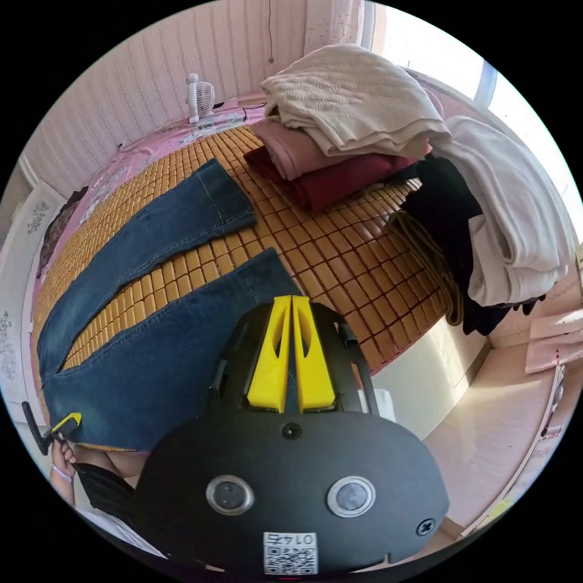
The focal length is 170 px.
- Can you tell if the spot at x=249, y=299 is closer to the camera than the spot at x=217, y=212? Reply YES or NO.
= YES
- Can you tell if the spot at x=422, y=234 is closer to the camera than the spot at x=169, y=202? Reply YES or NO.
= YES
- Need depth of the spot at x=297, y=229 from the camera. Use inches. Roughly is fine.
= 9
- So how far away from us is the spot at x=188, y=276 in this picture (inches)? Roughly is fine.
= 8
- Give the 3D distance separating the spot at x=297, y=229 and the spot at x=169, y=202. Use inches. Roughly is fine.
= 11
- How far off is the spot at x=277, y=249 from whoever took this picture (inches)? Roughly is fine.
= 9
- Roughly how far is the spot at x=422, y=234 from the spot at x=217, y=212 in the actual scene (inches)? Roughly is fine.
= 12
